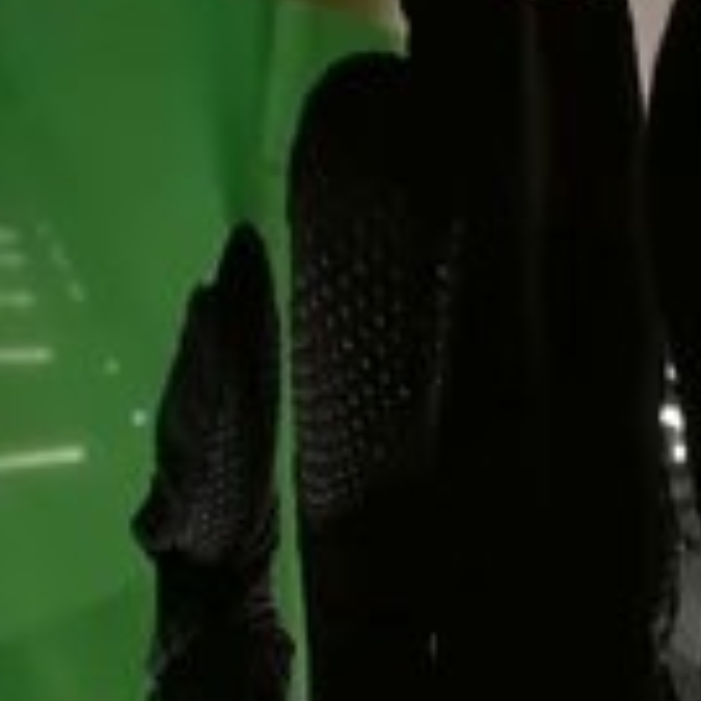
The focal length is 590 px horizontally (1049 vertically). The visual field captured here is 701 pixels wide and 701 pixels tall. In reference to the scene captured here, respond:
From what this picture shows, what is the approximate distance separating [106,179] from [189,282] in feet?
0.615

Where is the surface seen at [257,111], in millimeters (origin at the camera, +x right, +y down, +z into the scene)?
(-192, -281, 1286)

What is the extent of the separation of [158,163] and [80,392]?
0.290 metres

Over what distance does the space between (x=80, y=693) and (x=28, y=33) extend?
73.1 centimetres

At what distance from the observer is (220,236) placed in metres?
1.277

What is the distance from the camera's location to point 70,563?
1.228m

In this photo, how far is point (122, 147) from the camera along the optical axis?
116.6 cm

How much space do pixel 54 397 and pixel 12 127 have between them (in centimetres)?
28.0

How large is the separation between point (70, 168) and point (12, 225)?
10.8cm

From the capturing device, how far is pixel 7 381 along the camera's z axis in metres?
1.130

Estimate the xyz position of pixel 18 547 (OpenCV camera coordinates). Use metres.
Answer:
(-0.629, 0.214, 1.178)

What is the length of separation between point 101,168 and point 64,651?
0.556 m

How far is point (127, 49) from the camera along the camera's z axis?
114.9 centimetres

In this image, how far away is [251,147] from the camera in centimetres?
128.6

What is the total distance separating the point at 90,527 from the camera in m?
1.237

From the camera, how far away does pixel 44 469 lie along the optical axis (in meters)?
1.182

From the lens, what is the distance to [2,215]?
108.8 centimetres

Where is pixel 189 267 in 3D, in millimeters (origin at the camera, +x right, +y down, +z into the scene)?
(-325, -93, 1255)
